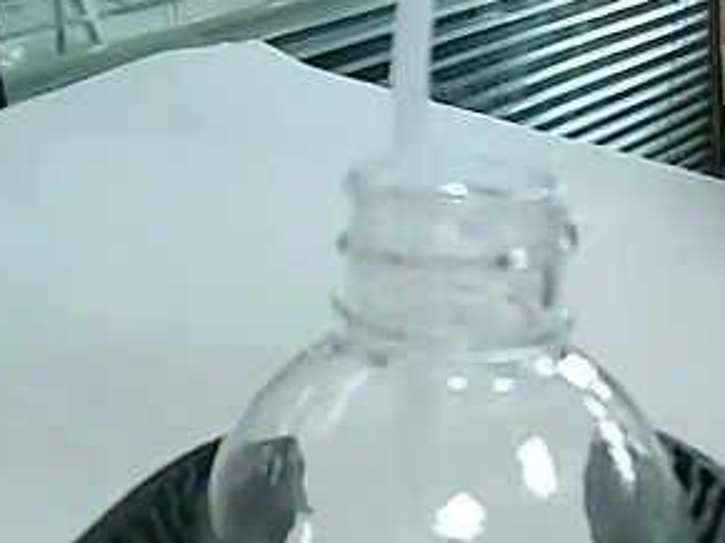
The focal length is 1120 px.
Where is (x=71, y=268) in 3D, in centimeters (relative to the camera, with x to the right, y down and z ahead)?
(-12.1, -0.1, 48.8)

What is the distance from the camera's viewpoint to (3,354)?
43.1 centimetres

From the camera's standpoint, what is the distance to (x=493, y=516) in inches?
3.88

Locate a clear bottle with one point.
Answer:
(436, 541)

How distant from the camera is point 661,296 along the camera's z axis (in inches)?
16.60

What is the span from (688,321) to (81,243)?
0.265 m

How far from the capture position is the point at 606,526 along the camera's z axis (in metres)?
0.100

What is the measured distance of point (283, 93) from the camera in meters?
0.664

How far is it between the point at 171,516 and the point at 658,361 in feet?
0.986

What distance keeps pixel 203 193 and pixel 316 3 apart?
57.5 cm

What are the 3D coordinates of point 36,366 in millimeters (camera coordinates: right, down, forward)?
(-117, 34, 421)

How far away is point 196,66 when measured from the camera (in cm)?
72.4

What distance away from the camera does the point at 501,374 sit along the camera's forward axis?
103mm

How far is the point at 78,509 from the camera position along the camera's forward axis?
34.7cm
